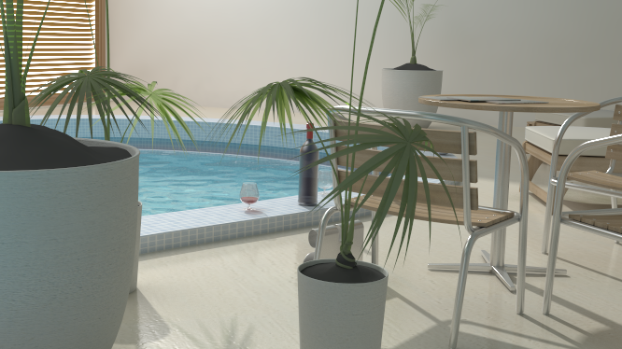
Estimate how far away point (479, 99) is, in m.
3.33
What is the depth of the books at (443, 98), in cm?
338.2
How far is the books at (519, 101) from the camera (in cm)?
327.9
